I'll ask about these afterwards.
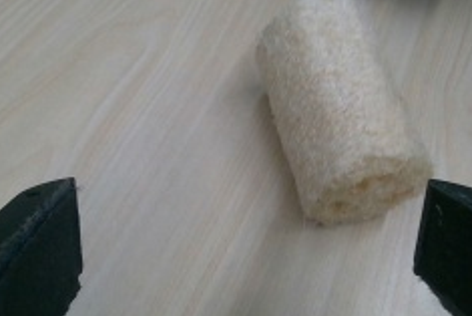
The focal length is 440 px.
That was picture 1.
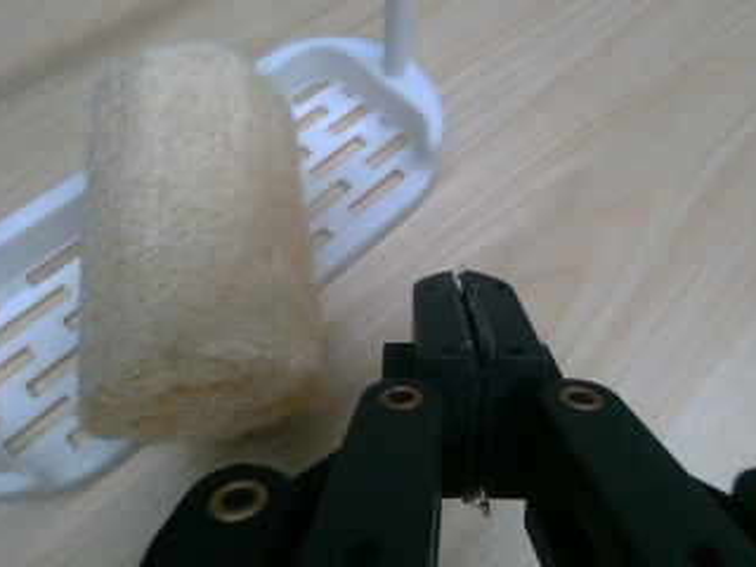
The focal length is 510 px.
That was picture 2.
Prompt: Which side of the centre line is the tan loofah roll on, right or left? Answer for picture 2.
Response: Left.

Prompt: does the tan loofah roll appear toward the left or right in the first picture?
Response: Right.

